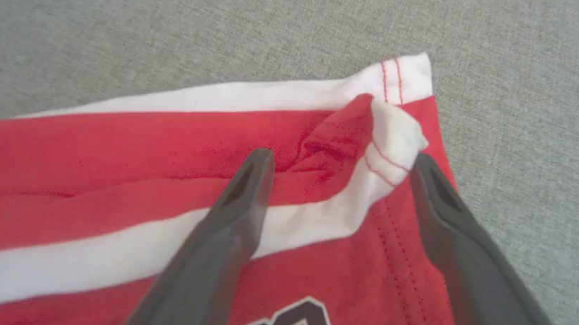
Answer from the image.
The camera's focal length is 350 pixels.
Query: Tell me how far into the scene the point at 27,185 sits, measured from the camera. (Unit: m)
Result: 0.117 metres or so.
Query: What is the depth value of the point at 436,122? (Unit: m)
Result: Roughly 0.130 metres.
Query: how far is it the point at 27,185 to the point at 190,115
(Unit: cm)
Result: That's roughly 5.3 centimetres.
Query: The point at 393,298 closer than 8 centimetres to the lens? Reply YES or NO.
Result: NO
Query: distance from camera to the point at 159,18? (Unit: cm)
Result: The camera is 13.8 centimetres from the point at 159,18.
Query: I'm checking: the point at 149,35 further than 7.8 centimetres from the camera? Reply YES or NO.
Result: YES
